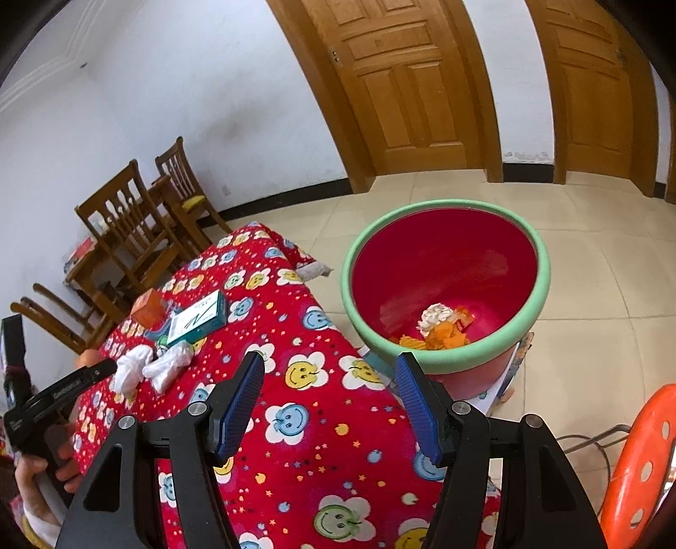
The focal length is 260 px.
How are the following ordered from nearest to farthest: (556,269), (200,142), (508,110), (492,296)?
(492,296), (556,269), (508,110), (200,142)

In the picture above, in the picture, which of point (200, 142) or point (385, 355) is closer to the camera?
point (385, 355)

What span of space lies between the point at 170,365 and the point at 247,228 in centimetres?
30.2

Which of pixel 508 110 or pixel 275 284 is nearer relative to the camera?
pixel 275 284

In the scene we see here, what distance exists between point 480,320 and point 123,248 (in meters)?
1.49

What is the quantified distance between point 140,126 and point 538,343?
3.19m

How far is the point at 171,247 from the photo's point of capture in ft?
3.99

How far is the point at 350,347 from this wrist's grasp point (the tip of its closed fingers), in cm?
8.3

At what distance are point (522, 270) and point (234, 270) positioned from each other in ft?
1.31

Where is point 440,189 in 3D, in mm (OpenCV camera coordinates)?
(631, -583, 1357)

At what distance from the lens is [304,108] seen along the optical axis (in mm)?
1308

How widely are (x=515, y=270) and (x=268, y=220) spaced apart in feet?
6.07

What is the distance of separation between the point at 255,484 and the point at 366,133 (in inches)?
72.22

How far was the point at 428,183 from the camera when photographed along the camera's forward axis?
4.739 feet

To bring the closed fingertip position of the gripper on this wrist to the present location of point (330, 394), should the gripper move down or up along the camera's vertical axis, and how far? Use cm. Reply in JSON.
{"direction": "down", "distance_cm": 4.1}

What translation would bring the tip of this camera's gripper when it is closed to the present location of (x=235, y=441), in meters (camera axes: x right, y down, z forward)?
(-0.033, 0.014, -0.057)

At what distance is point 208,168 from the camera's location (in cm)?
187.7

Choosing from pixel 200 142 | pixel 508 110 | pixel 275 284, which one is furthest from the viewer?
pixel 200 142

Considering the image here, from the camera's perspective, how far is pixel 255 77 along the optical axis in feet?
3.88

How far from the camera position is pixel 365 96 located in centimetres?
131.2

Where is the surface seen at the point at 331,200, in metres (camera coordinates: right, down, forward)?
(-0.004, -0.614, 1.739)

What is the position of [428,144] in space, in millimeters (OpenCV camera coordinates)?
(620, -935, 1417)

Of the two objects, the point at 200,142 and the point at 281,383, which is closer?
the point at 281,383

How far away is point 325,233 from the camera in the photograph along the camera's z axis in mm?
1461

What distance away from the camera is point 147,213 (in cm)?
106.8

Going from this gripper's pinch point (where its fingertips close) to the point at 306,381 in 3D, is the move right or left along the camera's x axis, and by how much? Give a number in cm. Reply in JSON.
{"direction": "left", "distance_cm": 2.2}

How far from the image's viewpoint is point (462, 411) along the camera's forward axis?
0.07 metres
